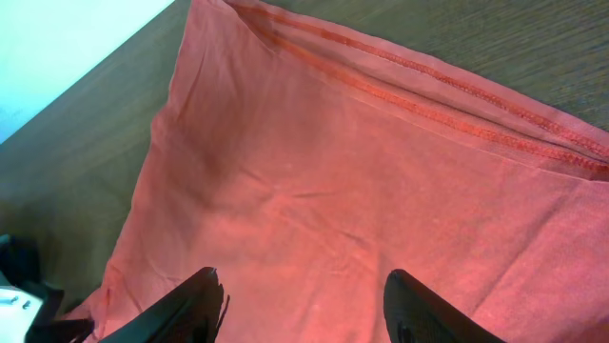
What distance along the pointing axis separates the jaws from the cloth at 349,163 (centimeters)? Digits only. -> 17.5
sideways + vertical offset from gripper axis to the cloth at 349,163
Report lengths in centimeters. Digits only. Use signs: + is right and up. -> 4.0, -3.5
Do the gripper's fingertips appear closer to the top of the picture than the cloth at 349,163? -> no
